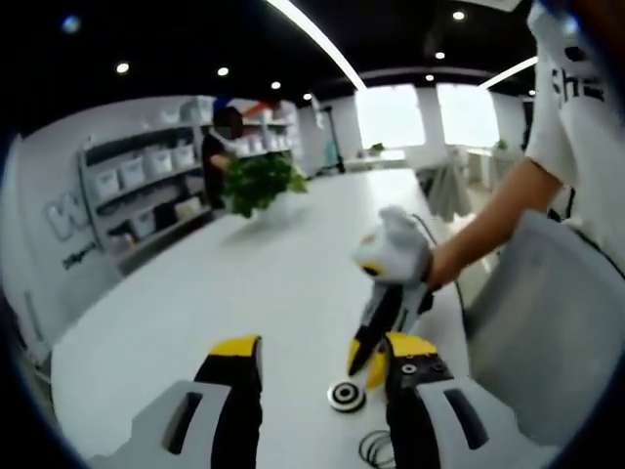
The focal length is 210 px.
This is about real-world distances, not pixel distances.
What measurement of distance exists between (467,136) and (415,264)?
530.0cm

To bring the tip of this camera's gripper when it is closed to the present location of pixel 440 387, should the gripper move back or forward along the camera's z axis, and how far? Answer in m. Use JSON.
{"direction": "back", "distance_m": 0.063}

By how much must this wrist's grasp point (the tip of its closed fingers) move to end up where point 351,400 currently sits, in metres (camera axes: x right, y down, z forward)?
(0.033, 0.118, 0.063)

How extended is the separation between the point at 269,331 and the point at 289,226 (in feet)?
1.719

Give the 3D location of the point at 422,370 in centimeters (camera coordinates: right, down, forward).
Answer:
(4.4, 5.5, 6.6)

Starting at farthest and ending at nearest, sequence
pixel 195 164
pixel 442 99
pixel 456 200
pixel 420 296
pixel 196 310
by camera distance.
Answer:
pixel 442 99
pixel 195 164
pixel 456 200
pixel 196 310
pixel 420 296

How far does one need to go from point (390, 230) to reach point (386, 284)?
83mm

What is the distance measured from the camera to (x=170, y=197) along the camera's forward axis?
6.851ft

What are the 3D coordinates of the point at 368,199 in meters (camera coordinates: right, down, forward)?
(0.233, -0.187, 0.928)

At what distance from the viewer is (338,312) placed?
341 mm

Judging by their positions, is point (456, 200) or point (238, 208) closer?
point (238, 208)

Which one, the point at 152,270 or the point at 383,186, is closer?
the point at 152,270

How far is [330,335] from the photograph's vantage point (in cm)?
29.6

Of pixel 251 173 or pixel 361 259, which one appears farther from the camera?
pixel 251 173

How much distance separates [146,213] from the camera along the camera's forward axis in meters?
1.608

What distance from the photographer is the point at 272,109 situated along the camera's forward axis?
3497mm

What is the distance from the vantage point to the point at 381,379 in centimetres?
18.2

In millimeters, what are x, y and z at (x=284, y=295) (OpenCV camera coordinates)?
(-68, 113, 412)

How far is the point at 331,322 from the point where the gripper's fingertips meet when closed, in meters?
0.220

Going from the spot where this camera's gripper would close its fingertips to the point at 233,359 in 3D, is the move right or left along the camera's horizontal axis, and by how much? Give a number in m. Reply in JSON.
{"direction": "left", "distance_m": 0.041}

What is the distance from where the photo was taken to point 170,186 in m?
2.068

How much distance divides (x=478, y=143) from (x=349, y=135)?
326.1 cm

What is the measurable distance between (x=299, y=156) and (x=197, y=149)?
8.871 feet

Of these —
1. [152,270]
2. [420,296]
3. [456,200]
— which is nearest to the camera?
[420,296]

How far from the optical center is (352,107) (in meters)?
4.394

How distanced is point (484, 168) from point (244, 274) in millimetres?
4609

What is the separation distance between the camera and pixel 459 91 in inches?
119.41
